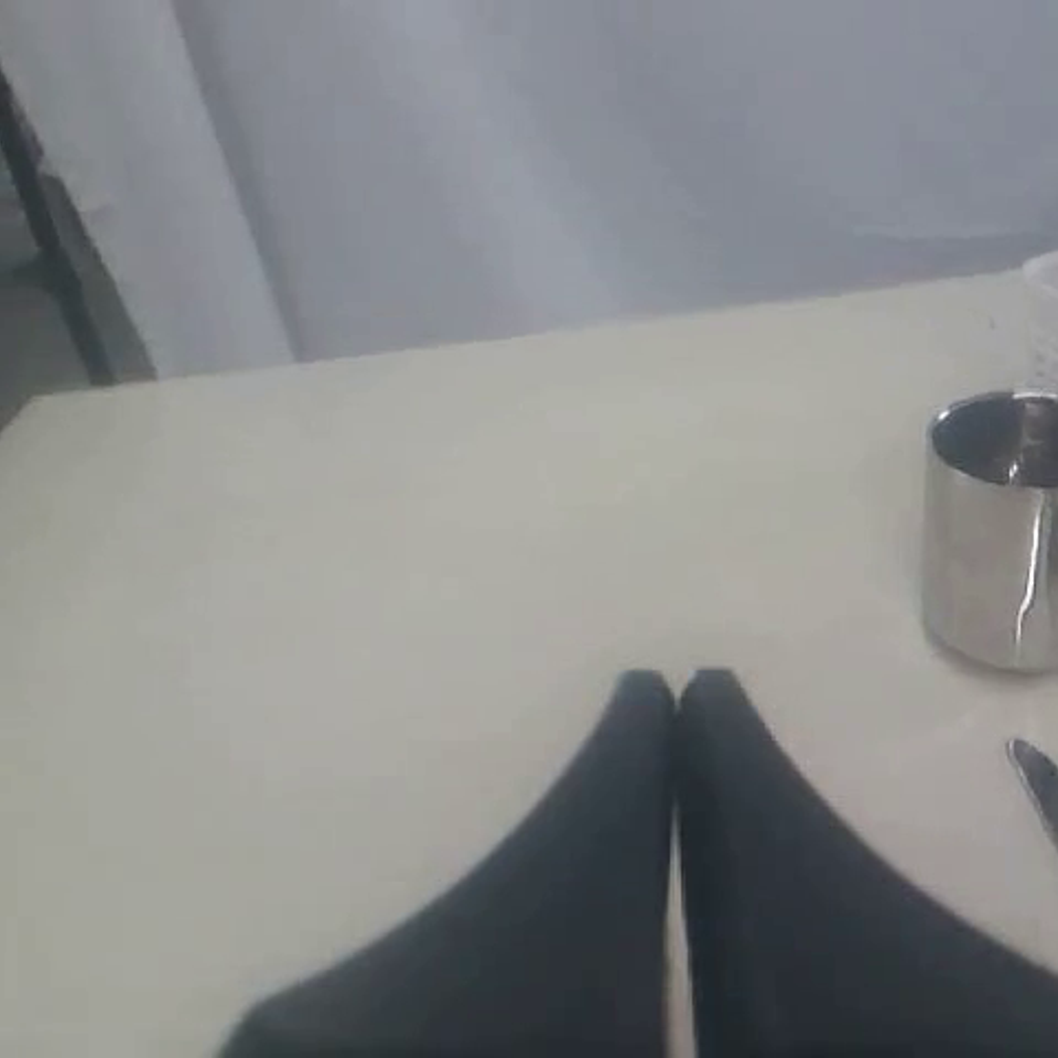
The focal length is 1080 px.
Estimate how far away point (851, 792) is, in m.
0.339
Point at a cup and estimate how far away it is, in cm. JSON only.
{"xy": [1023, 532], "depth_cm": 34.1}
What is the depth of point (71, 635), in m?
0.440
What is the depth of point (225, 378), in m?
0.646
